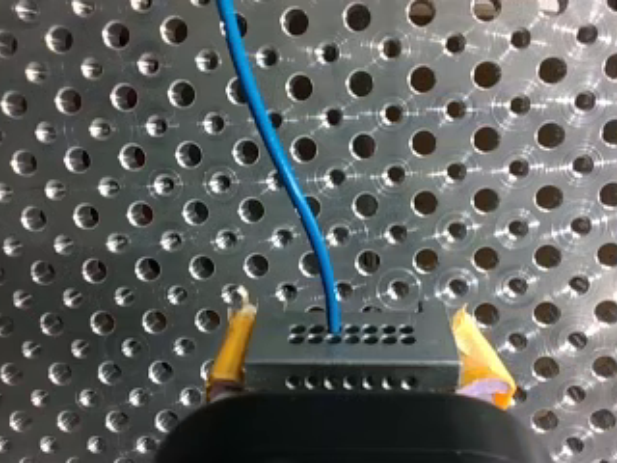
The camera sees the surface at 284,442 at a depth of 0.08 m.
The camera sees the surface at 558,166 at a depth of 0.19 m.
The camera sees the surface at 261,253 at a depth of 0.21 m.
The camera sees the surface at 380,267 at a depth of 0.20 m.
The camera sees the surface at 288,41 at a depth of 0.19 m.
